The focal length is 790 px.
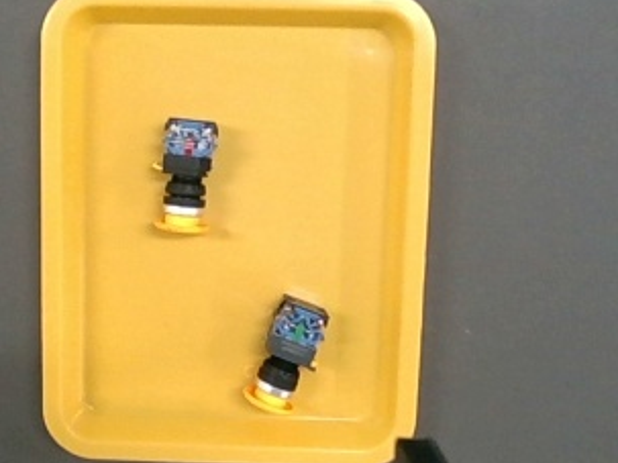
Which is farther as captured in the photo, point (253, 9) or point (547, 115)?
point (547, 115)

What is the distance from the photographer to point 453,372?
1.975ft

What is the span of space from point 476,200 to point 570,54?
4.73 inches

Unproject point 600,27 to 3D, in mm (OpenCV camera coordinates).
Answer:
(200, -142, 571)

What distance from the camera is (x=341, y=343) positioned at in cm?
59.0

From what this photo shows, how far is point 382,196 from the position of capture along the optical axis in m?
0.574

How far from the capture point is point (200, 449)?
0.565m

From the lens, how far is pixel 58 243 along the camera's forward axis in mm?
533

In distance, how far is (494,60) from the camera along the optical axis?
1.862 ft

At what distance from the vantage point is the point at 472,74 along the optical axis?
56.8cm

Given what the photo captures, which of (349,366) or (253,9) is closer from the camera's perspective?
(253,9)

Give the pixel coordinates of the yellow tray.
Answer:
(113, 306)

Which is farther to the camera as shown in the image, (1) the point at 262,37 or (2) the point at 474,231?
(2) the point at 474,231

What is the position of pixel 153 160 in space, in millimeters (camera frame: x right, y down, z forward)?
(-111, -51, 555)

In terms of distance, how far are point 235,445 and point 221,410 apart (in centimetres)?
3.1

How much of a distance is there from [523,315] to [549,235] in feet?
0.198

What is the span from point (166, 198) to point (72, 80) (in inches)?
4.14

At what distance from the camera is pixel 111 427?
57.3 cm
